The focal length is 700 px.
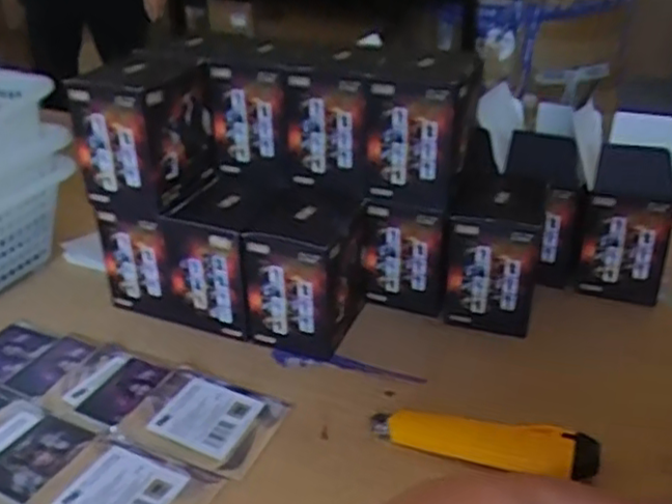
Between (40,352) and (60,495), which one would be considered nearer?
(60,495)

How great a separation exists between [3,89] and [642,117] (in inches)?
23.97

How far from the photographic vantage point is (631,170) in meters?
0.660

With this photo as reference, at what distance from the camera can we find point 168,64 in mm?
606

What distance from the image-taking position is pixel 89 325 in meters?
0.611

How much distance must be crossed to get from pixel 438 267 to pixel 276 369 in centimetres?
16.0

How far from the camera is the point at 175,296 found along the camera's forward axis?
1.981 feet

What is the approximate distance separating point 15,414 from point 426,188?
1.163 ft

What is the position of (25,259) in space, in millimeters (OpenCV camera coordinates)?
(-295, 7, 667)

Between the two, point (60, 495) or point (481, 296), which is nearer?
point (60, 495)

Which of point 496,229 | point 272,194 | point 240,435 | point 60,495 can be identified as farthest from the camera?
point 272,194

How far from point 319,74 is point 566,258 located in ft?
0.917

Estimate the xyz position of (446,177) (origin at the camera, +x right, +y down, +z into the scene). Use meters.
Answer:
(0.088, -0.059, 0.556)

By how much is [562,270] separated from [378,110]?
23.4 centimetres

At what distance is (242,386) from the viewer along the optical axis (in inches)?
21.49

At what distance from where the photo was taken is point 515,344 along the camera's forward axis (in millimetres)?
595

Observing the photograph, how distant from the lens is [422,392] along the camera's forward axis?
0.544 m

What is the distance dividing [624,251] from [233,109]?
362mm

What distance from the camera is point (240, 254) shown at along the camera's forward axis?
55.0 centimetres

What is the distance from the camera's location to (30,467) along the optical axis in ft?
1.535

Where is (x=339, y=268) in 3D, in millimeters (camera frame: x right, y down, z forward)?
(3, 13, 553)

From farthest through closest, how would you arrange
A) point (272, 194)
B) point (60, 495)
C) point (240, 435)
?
point (272, 194) → point (240, 435) → point (60, 495)

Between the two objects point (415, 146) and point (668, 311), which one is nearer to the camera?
point (415, 146)
